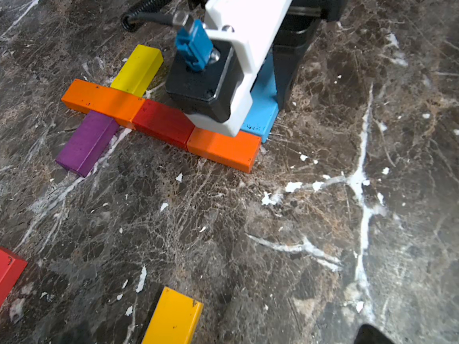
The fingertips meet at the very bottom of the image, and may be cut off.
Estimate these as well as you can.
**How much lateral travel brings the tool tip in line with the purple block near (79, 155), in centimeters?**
Probably 12.7 cm left.

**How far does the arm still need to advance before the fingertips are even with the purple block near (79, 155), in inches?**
The purple block near (79, 155) is 6.7 in ahead.

